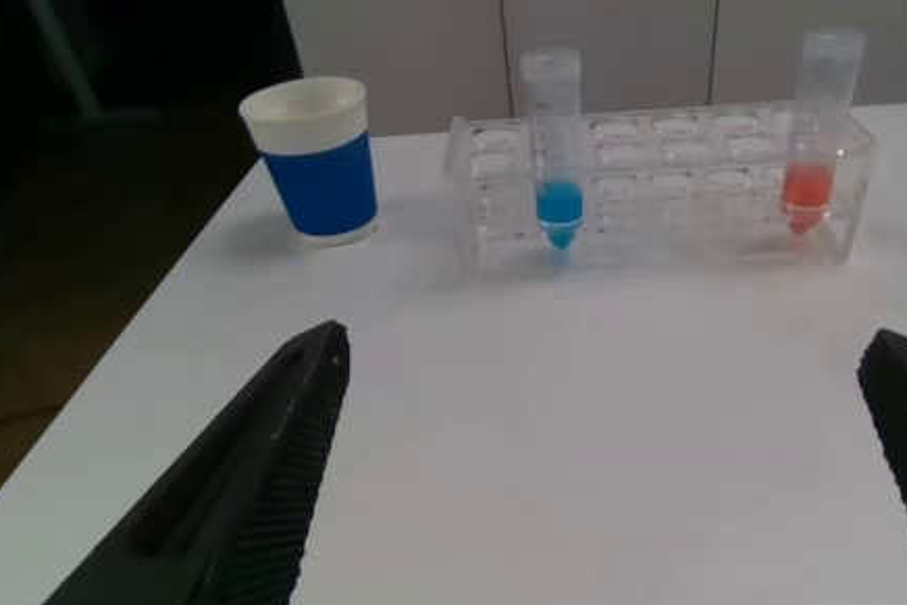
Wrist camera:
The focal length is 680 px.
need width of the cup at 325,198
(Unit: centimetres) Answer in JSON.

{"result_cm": 6.4}

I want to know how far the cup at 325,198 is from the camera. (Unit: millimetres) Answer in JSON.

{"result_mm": 435}

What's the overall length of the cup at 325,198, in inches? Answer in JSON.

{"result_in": 4.2}

